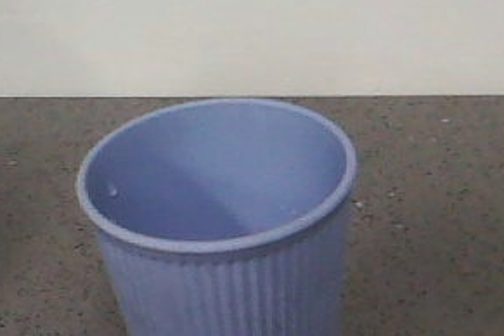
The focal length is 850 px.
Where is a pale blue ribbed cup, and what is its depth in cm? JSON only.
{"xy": [215, 200], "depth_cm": 29.8}
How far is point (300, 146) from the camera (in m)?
0.28
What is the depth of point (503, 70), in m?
0.50
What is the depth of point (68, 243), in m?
0.41
